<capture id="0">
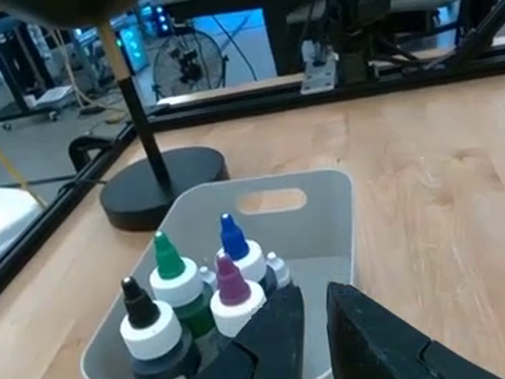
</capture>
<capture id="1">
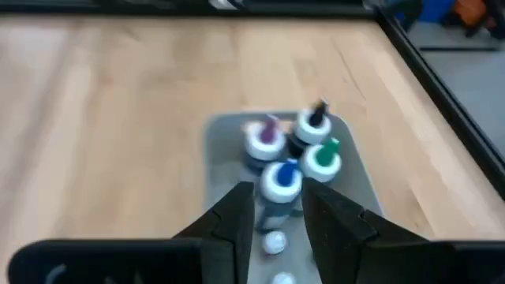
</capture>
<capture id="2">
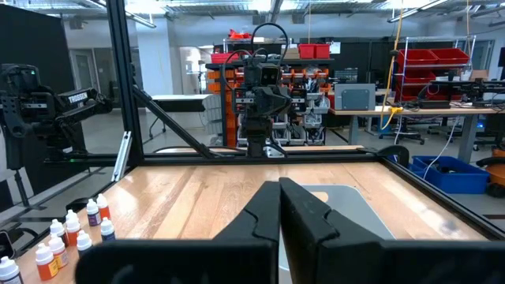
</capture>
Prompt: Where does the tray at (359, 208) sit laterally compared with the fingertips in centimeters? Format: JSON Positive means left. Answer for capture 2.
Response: {"left_cm": -13.9}

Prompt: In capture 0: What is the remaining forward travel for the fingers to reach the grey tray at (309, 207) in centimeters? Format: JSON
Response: {"answer_cm": 25.8}

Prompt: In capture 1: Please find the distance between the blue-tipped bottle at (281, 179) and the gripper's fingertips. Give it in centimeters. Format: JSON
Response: {"answer_cm": 7.2}

